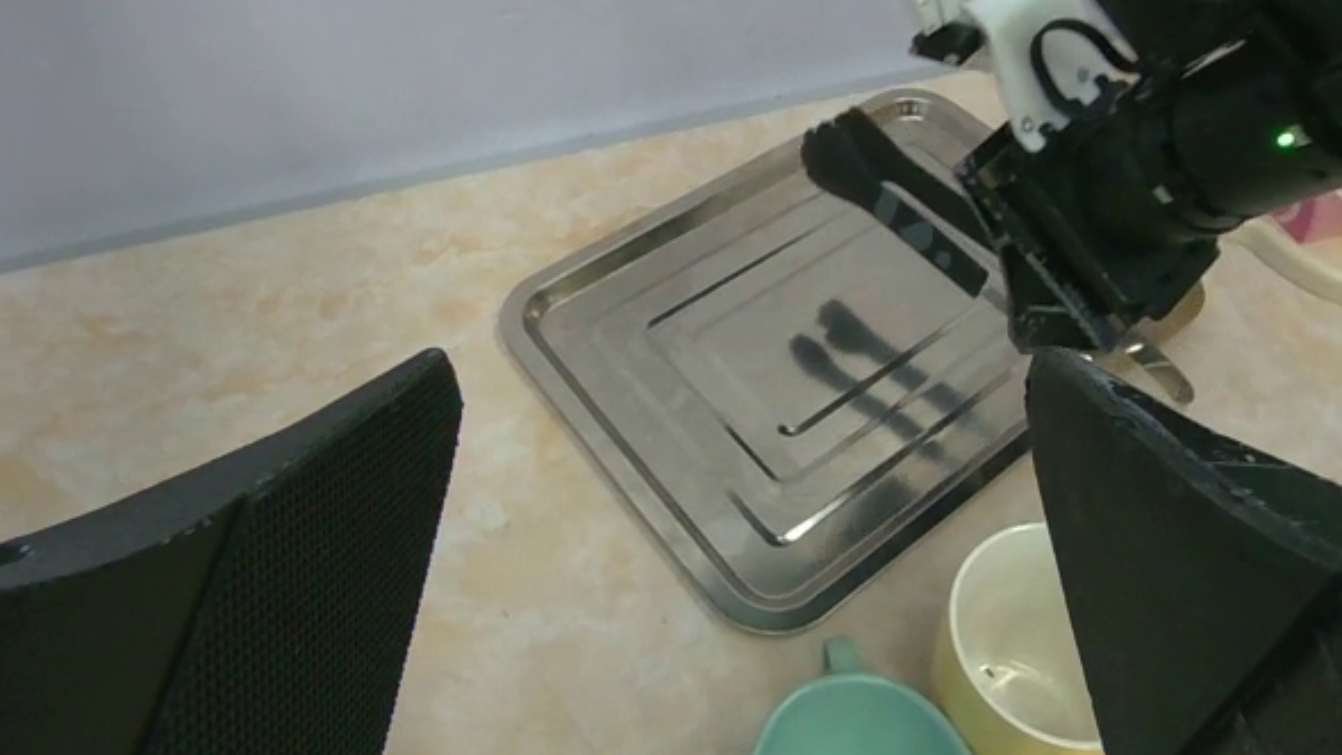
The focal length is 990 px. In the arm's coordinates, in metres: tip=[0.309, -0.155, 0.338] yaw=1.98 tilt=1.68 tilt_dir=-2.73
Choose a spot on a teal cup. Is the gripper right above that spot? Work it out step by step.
Teal cup: pixel (856, 735)
Spot straight below the gripper: below the image
Gap right in the image ≈ 0.044 m
Gap up in the image ≈ 0.048 m
Image right, in the arm's axes = (cos(yaw), sin(yaw)) = (cos(1.98), sin(1.98)) = (-0.398, 0.917)
Image up, in the arm's axes = (-sin(yaw), cos(yaw)) = (-0.917, -0.398)
Move = gap right * image right + gap up * image up = 0.044 * (-0.398, 0.917) + 0.048 * (-0.917, -0.398) = (-0.062, 0.021) m
Target = tip + move = (0.309, -0.155) + (-0.062, 0.021) = (0.247, -0.134) m
Distance to move = sqrt((-0.062)^2 + 0.021^2) = 0.065 m
Lined up (within 0.02 m)? 0.065 >= 0.02, so no
